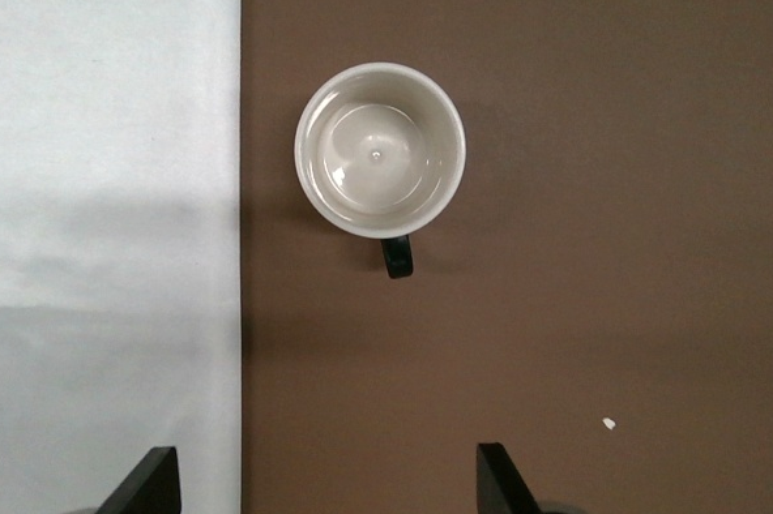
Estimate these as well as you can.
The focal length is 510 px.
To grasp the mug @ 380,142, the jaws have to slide right.
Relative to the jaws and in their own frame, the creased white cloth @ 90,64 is one hundred seventy-seven millimetres left, one hundred eighty millimetres up and two hundred eleven millimetres forward.
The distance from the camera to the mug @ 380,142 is three hundred sixty millimetres.
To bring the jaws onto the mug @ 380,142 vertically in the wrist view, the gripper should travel one hundred twenty-five millimetres up.
